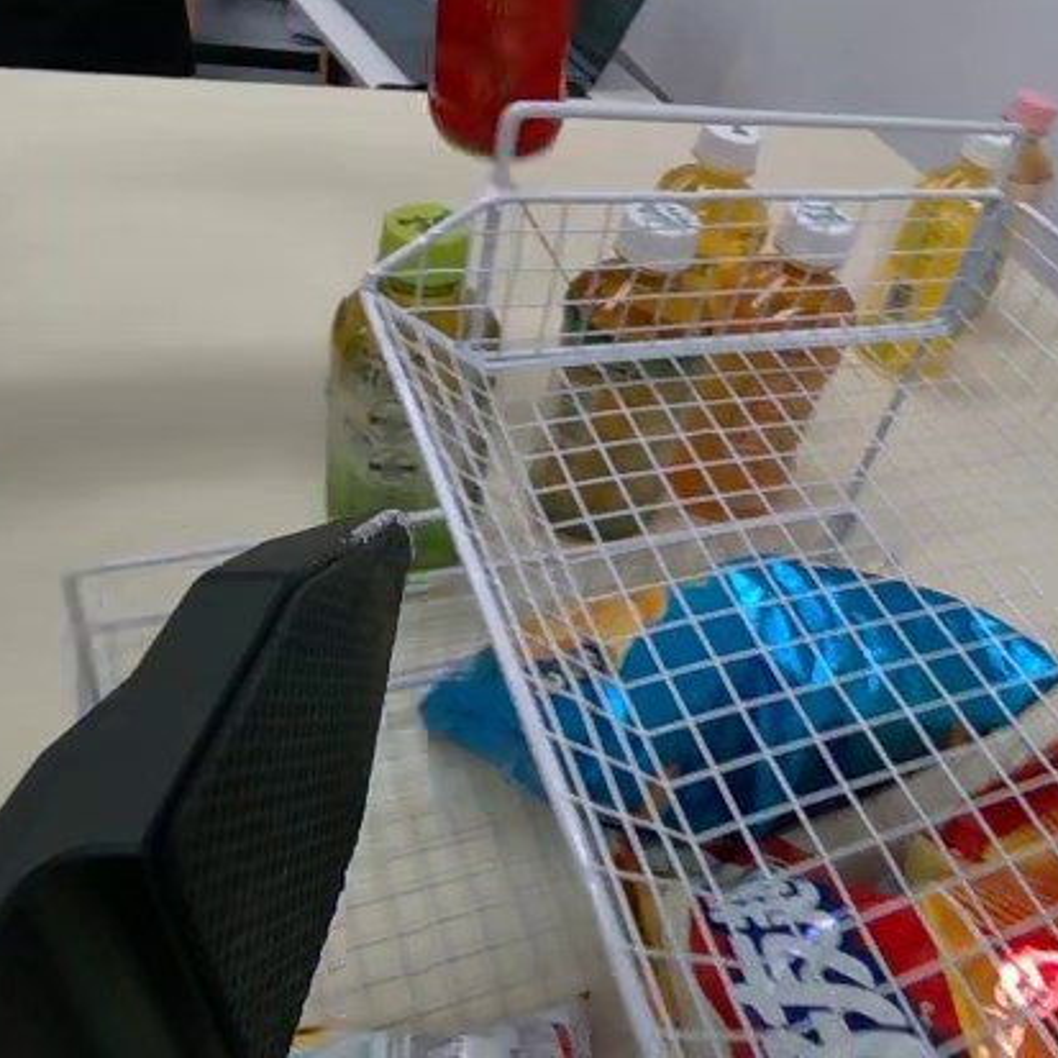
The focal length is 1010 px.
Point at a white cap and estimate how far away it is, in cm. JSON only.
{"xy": [659, 231], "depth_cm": 35.4}
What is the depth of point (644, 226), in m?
0.35
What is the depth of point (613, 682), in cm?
25.1
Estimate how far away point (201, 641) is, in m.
0.07
